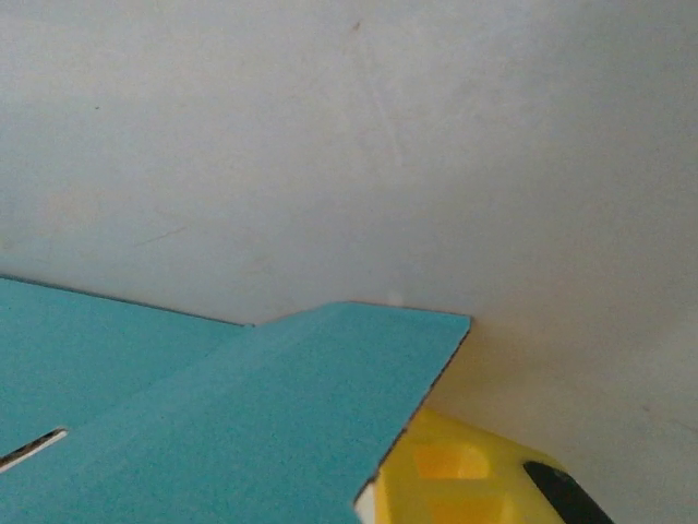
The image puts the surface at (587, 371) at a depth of 0.07 metres.
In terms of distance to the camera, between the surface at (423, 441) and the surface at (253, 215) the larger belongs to the surface at (253, 215).
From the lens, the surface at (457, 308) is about 0.07 metres away.
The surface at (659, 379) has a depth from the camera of 0.06 metres.
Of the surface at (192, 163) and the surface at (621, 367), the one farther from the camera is the surface at (192, 163).
